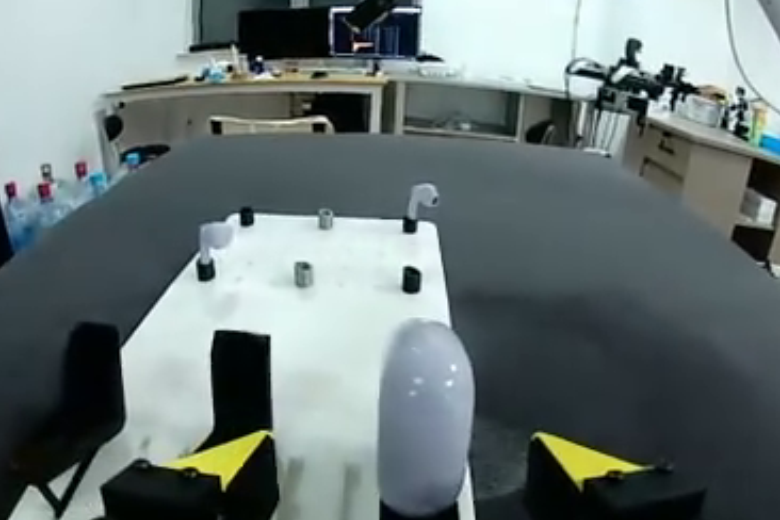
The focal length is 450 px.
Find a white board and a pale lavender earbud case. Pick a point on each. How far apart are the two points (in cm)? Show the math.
White board: pixel (339, 369), depth: about 18.8 cm
Pale lavender earbud case: pixel (423, 410), depth: about 9.8 cm
Difference across the image: about 3.3 cm
Depth difference = 18.8 - 9.8 = 9.0 cm
Distance = sqrt(difference across the image^2 + depth difference^2) = sqrt(3.3^2 + 9.0^2) = 9.6 cm
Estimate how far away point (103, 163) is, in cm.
219.6
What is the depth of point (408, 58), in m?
2.311
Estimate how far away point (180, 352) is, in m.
0.187
